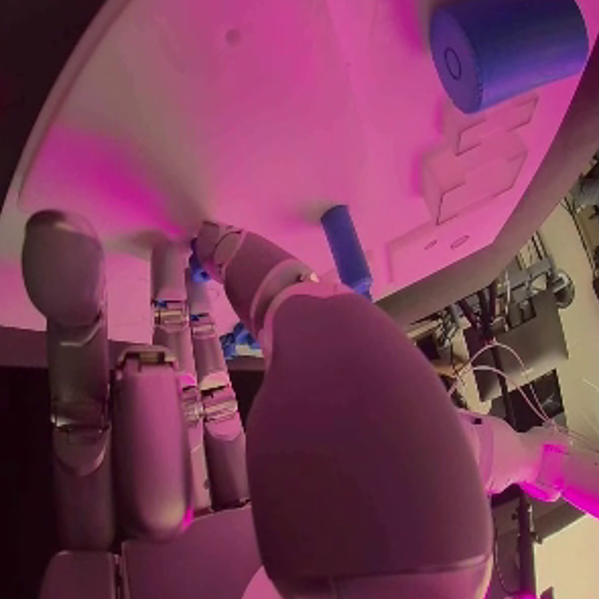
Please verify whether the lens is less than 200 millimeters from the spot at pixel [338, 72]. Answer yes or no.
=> Yes
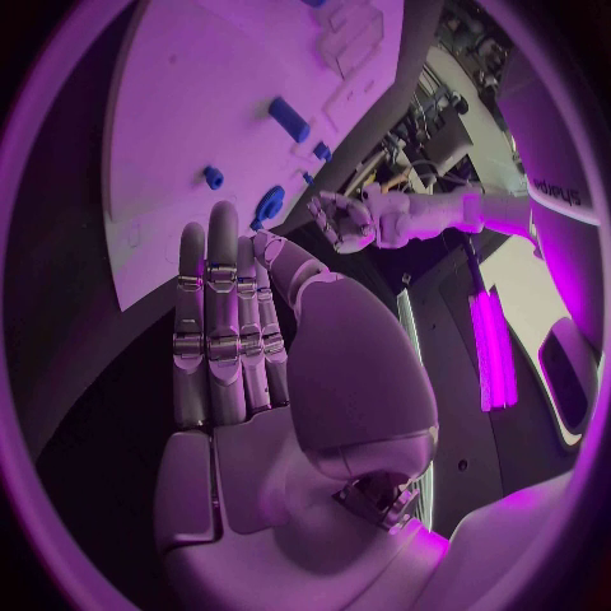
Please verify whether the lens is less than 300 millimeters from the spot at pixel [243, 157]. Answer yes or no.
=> Yes
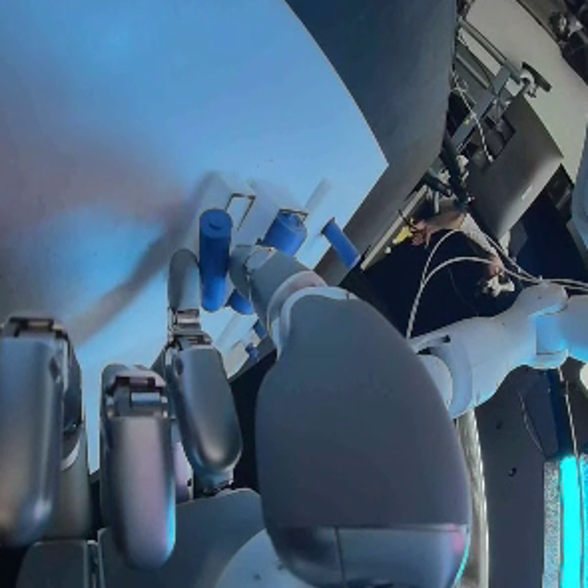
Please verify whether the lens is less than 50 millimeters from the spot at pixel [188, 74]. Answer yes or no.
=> No
